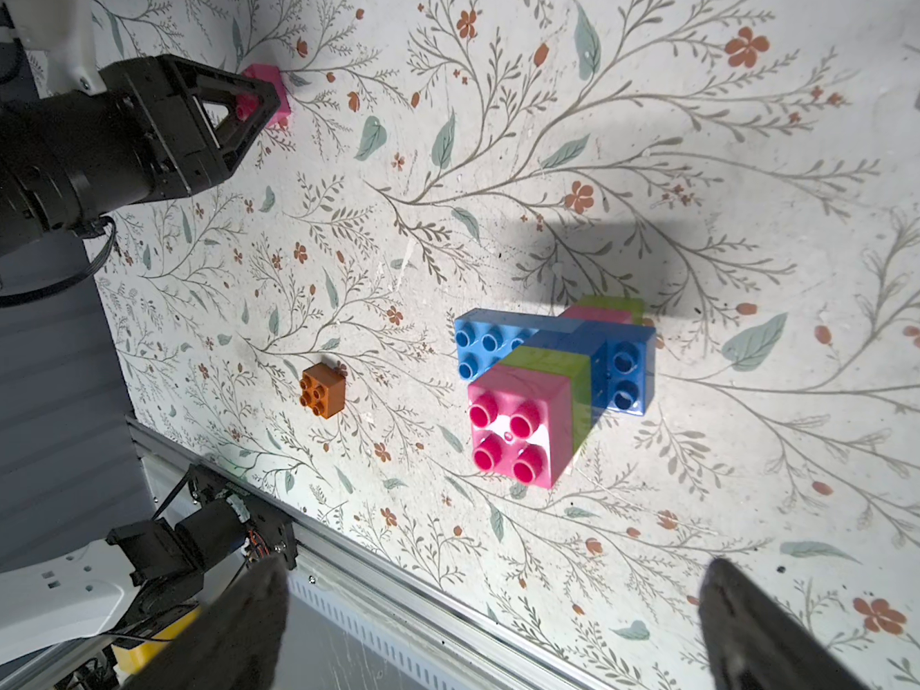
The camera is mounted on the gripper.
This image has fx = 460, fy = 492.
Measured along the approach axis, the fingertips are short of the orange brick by 25.3 centimetres.
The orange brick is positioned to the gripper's left.
